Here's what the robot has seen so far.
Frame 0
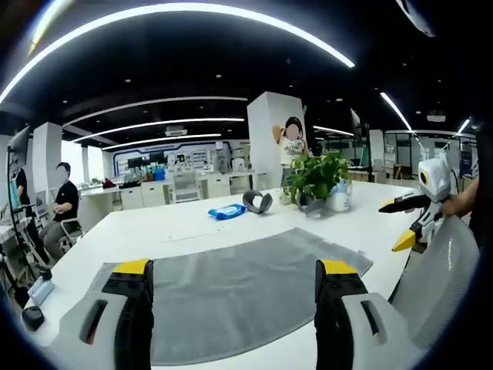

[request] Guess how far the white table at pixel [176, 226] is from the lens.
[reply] 68.1cm
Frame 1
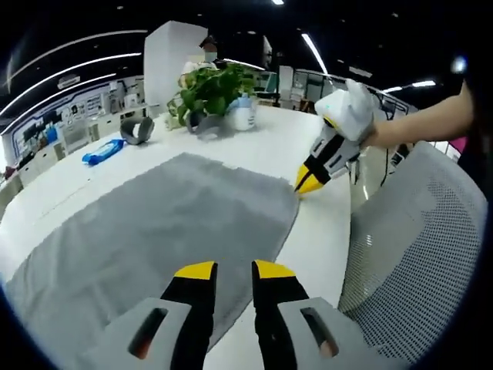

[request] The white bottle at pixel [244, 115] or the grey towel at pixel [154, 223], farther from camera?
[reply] The white bottle
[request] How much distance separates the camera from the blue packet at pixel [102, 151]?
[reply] 42.5cm
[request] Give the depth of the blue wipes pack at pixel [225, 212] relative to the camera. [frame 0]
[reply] 78.9cm
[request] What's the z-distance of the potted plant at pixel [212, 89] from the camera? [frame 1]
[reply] 52.1cm
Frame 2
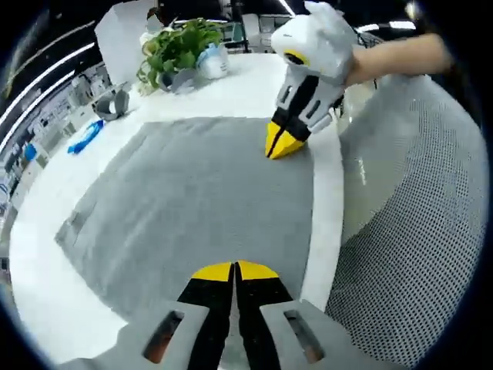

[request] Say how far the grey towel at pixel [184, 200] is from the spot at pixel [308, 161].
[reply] 17.6cm
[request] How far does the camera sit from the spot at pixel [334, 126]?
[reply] 28.4cm
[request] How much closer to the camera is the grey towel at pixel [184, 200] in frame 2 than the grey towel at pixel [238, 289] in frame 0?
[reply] 11.2cm
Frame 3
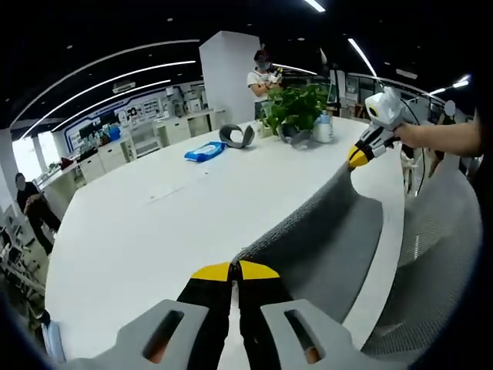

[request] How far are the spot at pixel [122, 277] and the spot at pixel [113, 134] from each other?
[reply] 335.9cm
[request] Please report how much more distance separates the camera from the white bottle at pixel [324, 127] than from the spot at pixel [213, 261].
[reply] 40.2cm
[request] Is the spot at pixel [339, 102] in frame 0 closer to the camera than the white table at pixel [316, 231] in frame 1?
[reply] No
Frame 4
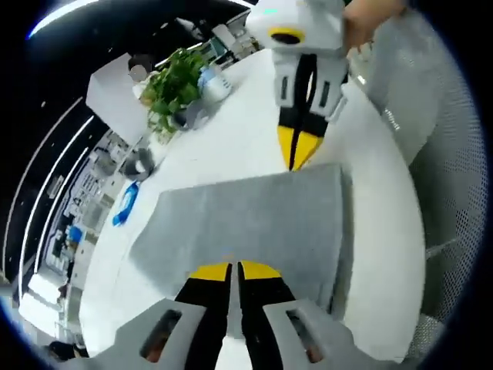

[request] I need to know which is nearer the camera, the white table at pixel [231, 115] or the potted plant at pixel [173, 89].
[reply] The white table
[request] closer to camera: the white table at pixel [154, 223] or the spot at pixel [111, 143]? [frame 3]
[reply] The white table at pixel [154, 223]
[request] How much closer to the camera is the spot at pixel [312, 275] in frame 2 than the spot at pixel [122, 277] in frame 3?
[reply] 9.0cm
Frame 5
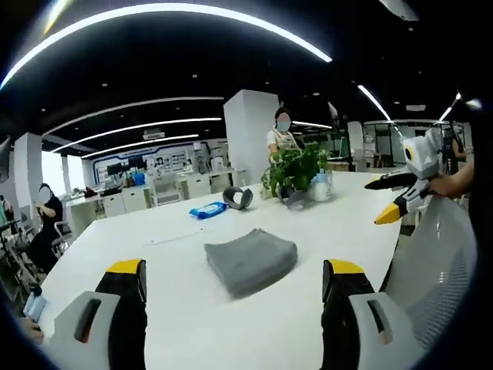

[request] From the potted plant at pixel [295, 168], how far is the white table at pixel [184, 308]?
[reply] 71.8cm
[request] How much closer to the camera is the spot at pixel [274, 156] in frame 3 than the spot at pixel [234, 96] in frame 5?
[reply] 292.5cm
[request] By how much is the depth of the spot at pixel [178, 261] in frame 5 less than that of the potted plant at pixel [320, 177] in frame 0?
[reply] 31.1cm
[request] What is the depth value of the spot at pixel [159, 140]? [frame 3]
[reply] 235.8cm
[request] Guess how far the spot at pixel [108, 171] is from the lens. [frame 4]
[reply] 239.8cm
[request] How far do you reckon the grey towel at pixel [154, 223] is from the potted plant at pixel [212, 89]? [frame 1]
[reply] 51.9cm
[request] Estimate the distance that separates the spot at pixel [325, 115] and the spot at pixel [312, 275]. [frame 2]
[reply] 16.8cm
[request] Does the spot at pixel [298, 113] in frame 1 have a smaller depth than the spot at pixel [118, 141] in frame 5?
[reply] Yes
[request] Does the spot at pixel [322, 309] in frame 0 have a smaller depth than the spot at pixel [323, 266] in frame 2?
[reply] Yes
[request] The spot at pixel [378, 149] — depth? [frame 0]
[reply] 422.5cm
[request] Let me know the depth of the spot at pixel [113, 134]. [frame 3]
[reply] 235.4cm
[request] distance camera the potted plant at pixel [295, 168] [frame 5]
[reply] 75.8cm
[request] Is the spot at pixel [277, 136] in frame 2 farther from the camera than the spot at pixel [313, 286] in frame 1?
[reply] Yes
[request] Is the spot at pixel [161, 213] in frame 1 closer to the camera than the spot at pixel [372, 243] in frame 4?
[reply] No
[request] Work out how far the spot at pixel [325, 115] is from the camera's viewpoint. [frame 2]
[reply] 15.2cm
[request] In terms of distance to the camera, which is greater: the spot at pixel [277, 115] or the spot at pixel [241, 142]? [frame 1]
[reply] The spot at pixel [277, 115]
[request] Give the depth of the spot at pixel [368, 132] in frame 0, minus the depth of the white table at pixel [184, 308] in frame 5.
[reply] 130.5cm
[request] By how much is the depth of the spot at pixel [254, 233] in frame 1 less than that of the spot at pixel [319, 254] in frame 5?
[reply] 13.9cm
